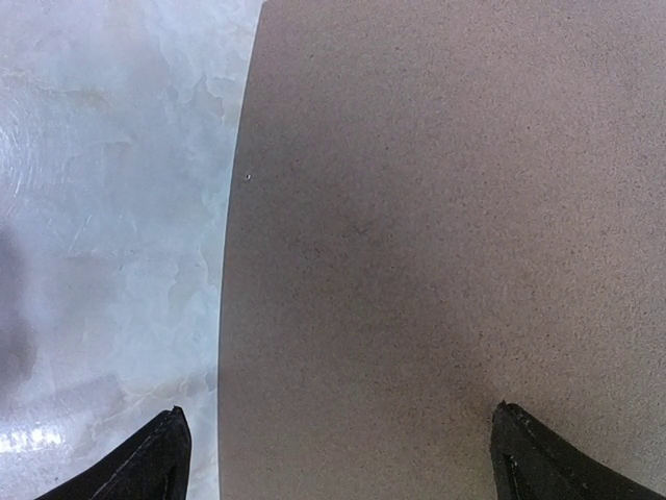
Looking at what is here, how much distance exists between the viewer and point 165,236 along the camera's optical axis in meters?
0.151

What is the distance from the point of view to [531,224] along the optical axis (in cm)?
9.1

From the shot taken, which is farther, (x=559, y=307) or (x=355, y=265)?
(x=355, y=265)

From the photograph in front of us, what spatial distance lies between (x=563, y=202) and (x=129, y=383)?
0.175 metres

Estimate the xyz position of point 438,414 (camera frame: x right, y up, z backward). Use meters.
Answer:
(0.032, -0.049, -0.101)

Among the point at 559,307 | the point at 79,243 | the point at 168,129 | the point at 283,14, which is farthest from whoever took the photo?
the point at 283,14

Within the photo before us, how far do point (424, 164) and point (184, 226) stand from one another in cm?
10.9

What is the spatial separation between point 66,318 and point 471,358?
14.3 centimetres

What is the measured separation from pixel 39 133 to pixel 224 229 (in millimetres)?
101

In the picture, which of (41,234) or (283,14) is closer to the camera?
(41,234)

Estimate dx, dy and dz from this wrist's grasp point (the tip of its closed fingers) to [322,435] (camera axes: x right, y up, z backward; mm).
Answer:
(-6, -19, -33)

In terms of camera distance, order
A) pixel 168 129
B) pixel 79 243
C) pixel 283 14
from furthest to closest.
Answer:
pixel 283 14 → pixel 168 129 → pixel 79 243

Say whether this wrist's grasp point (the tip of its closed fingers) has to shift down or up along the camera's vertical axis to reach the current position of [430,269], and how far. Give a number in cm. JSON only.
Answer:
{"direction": "up", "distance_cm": 4.5}

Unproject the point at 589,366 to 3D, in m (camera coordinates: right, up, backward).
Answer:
(0.068, -0.031, -0.078)

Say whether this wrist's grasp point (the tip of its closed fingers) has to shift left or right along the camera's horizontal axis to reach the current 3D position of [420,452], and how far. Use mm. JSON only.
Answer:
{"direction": "right", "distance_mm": 26}

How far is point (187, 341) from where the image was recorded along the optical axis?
16.3 cm

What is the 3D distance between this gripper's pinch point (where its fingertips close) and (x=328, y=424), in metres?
0.035

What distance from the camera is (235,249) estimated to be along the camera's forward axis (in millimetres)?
172

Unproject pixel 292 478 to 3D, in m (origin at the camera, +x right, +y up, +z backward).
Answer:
(-0.018, -0.098, -0.137)

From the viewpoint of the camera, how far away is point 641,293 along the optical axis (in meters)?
0.073

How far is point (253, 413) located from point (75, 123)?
0.477ft

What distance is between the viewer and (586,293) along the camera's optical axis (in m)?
0.081

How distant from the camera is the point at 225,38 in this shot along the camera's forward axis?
0.545 ft

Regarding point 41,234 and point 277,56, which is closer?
point 41,234

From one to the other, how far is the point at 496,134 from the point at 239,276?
12.5cm

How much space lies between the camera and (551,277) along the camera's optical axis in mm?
87

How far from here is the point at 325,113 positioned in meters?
0.138
